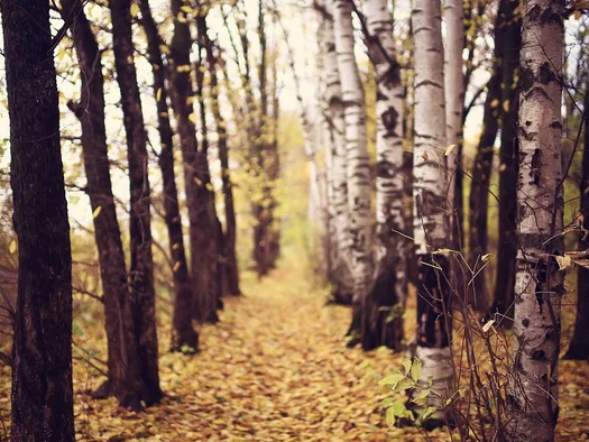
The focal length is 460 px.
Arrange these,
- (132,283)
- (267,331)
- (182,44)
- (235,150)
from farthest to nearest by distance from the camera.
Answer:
1. (235,150)
2. (267,331)
3. (182,44)
4. (132,283)

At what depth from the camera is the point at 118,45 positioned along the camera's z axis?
5.05 m

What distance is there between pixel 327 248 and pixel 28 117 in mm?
12022

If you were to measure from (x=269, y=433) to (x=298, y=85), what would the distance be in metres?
13.1

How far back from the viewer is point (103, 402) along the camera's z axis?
199 inches

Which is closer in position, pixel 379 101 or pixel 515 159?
pixel 515 159

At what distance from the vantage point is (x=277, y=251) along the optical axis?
26.6 metres

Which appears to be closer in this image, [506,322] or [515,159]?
[515,159]

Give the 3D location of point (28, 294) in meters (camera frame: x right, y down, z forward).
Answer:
(-1.75, 0.48, 3.01)

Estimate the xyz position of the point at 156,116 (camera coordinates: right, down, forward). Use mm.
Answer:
(-2370, -1801, 7904)

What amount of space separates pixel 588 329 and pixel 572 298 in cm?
230

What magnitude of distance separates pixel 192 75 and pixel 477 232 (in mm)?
6646

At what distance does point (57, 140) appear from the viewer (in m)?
3.13

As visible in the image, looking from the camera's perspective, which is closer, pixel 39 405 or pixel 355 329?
pixel 39 405

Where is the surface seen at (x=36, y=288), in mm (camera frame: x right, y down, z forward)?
(-1701, 447, 3016)

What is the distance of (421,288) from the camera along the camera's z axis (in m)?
5.02

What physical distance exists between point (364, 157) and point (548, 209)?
16.9 feet

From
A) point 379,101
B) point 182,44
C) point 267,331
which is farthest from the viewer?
point 267,331

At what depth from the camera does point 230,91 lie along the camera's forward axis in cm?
1091

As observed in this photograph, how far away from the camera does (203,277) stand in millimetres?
9086

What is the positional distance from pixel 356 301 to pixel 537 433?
16.1 feet

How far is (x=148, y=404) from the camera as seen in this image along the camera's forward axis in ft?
16.8

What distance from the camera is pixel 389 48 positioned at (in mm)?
6839
